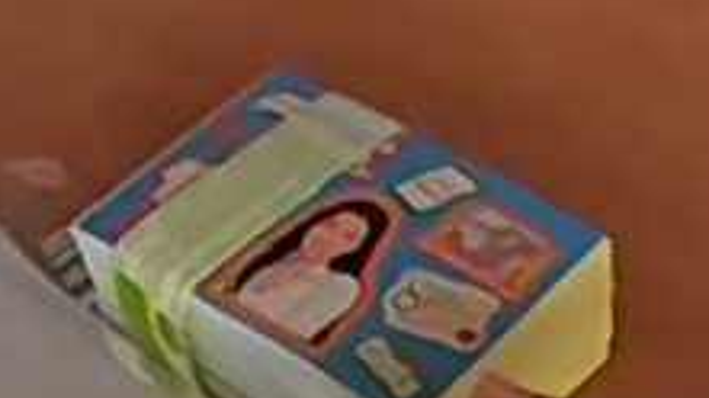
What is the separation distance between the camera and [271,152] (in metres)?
0.397

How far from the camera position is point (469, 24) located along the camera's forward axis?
1.594 feet

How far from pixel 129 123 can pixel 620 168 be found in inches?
5.09

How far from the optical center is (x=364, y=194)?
0.383 meters

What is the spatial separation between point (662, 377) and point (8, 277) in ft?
0.489

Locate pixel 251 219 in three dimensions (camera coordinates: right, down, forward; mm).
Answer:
(-21, 4, 384)

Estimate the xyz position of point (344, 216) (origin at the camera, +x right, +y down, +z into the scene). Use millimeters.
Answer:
(-2, 4, 379)

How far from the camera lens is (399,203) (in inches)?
15.00

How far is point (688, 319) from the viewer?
394 millimetres

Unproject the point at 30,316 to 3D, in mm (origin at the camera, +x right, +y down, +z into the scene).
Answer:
(-71, 26, 414)

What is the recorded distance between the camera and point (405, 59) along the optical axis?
48.1cm

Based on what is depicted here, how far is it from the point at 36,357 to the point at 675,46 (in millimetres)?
178

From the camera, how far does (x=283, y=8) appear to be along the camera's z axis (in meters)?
0.501

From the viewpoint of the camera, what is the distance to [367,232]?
0.375 m

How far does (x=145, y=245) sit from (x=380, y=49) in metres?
0.126

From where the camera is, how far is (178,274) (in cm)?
37.2

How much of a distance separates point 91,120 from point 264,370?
0.141 meters
